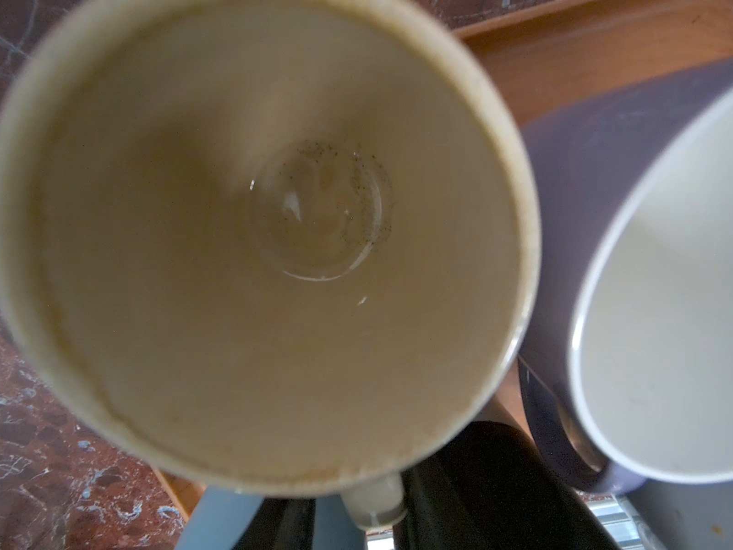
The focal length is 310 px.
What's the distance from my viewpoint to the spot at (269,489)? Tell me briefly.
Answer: Maybe 5.6 cm.
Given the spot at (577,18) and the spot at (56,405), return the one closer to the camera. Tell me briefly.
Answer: The spot at (577,18) is closer to the camera.
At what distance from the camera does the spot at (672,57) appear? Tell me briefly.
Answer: That's 12.5 cm.
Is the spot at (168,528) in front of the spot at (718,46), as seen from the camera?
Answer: No.
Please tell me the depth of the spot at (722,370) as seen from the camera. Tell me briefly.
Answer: Around 9.0 cm.
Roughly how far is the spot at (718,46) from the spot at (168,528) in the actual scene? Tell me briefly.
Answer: I get 35.8 cm.
